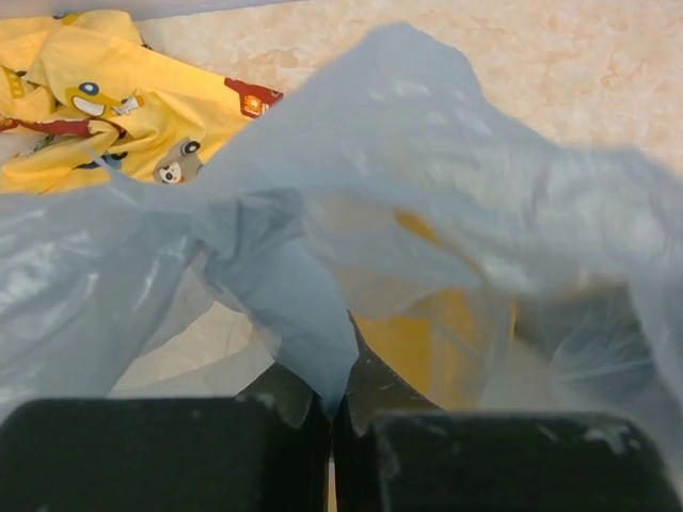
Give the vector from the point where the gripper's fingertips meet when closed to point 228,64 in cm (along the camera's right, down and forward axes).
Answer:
(-13.0, -24.5, 39.0)

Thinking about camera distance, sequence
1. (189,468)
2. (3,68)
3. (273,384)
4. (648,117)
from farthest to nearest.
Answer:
(648,117) → (3,68) → (273,384) → (189,468)

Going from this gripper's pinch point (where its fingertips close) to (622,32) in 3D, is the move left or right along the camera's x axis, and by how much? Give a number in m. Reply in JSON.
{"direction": "right", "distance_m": 0.383}

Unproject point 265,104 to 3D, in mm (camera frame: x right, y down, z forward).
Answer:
(-85, -169, 511)

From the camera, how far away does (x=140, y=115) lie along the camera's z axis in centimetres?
45.3

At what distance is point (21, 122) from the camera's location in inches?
17.99

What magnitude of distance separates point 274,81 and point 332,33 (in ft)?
0.328

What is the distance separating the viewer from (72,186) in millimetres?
476

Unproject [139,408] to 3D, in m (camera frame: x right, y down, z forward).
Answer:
(-0.015, 0.011, 0.033)

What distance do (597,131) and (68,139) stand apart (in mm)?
608

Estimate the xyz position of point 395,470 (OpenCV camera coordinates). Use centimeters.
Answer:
(0.4, 1.5, 3.2)

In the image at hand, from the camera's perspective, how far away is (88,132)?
43.8 cm

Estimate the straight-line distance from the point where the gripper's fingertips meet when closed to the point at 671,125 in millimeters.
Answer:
644

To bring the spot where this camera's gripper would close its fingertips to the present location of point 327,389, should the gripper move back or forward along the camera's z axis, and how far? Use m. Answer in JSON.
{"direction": "back", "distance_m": 0.066}

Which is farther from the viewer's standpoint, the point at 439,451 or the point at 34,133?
the point at 34,133

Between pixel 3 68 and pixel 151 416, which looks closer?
pixel 151 416

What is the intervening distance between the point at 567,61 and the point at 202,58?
46.2 cm

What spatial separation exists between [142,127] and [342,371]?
44.3 centimetres

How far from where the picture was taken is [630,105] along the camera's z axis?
595mm

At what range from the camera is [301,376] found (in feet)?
0.292

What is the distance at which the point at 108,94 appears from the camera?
0.470m

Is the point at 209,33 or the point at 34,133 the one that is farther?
the point at 209,33

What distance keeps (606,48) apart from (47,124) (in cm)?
67.8

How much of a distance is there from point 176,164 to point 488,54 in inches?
16.07

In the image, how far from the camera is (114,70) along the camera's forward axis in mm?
477

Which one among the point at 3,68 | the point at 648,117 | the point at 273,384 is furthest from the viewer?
the point at 648,117

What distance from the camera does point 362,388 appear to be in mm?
82
